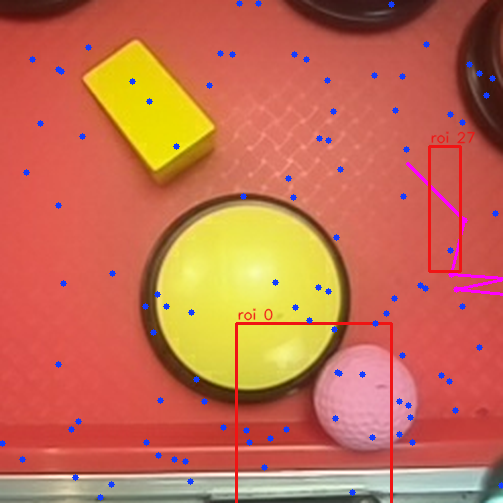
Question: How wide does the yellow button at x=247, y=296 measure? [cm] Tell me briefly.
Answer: I'd estimate 8.0 cm.

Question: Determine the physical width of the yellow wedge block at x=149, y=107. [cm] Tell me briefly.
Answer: 3.1 cm wide.

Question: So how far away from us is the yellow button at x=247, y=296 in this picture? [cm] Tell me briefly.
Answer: About 25.5 cm.

